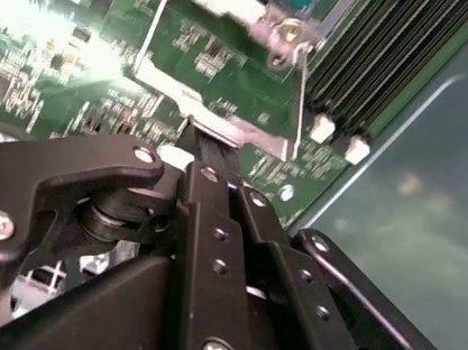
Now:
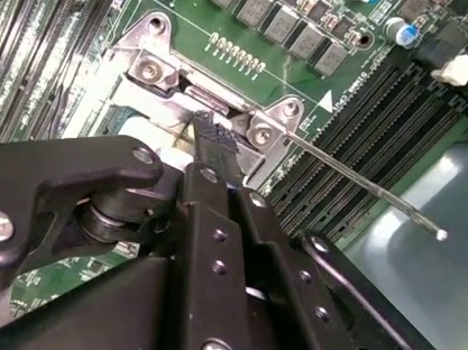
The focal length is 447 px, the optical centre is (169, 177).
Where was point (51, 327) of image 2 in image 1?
on the gripper
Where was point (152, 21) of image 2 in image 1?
out of view
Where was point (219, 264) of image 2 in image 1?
on the gripper
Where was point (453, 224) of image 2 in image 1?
out of view
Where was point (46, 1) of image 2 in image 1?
out of view
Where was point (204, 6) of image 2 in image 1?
out of view
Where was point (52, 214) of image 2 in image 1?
on the gripper
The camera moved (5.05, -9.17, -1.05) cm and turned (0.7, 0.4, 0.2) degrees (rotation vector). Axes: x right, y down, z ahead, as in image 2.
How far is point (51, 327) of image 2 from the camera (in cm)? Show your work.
Match in image 1: it moves with the camera, so can't triangulate
Depth by eye: about 6.3 cm
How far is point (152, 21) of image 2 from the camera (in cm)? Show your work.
Match in image 1: out of view, so can't triangulate
Depth by eye: about 14.4 cm
